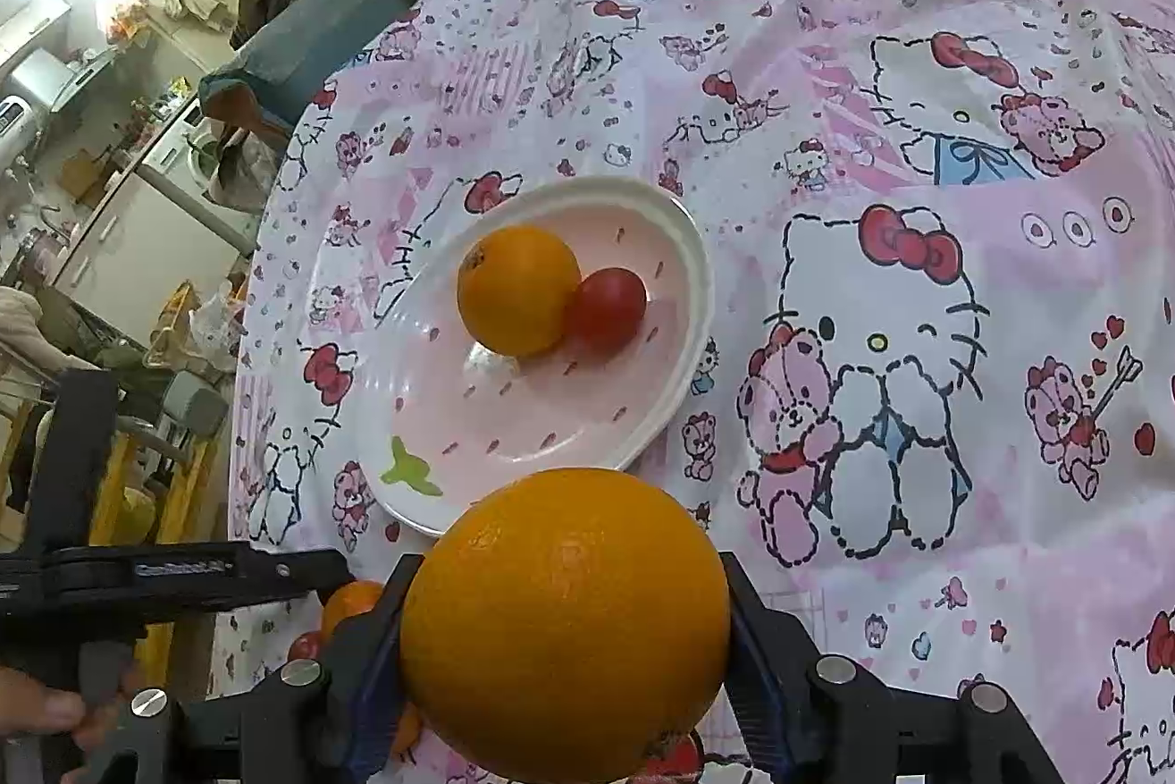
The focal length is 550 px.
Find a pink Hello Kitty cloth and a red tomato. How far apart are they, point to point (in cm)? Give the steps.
Pink Hello Kitty cloth: at (979, 141), depth: about 17.4 cm
Red tomato: at (607, 307), depth: about 23.3 cm
Difference across the image: about 18.9 cm
Depth difference = 23.3 - 17.4 = 5.9 cm
Straight-line distance = sqrt(difference across the image^2 + depth difference^2) = sqrt(18.9^2 + 5.9^2) = 19.8 cm
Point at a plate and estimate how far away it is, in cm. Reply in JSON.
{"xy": [453, 420], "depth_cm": 28.1}
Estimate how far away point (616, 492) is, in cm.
9.5
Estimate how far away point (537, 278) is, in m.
0.238
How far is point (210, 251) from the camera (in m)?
2.160
